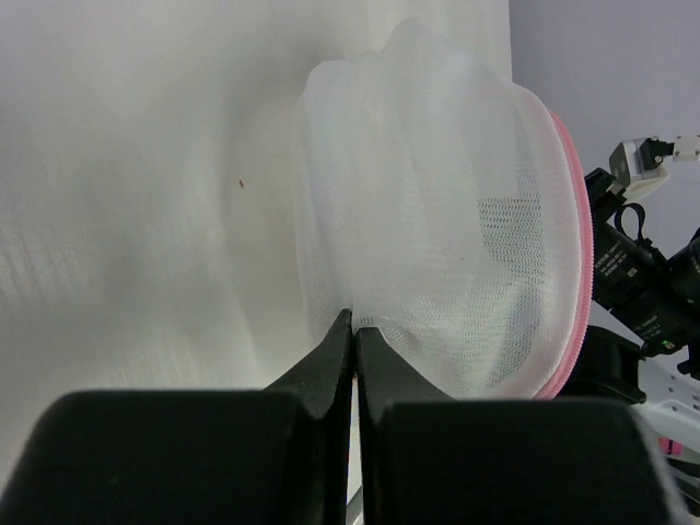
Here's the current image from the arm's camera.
Roughly how far is the surface at (103, 316) from the surface at (151, 42) in the actual scene? Use a full sentence.
A straight line from the surface at (103, 316) to the surface at (151, 42) would be 98 mm long.
Tell me how much more distant the surface at (172, 189) is than the surface at (387, 369). Use a full sentence.
From the viewpoint, the surface at (172, 189) is farther than the surface at (387, 369) by approximately 65 mm.
Pick the farther one: the surface at (151, 42) or the surface at (543, 350). Use a full sentence.
As for the surface at (151, 42) and the surface at (543, 350), the farther away is the surface at (151, 42).
How far from the camera would you say the surface at (660, 136) is? Use a full sentence.
The surface at (660, 136) has a depth from the camera of 608 mm.
What's the camera's distance to the surface at (103, 316)? Use a full sentence.
The surface at (103, 316) appears at a camera distance of 140 mm.
Give me the range from the camera to the surface at (504, 317). Use a full sentence.
In this image, the depth of the surface at (504, 317) is roughly 125 mm.
Find the real distance, not the image one, between the surface at (543, 350) and the surface at (504, 317). Use a full sentence.
The distance of the surface at (543, 350) from the surface at (504, 317) is about 14 mm.
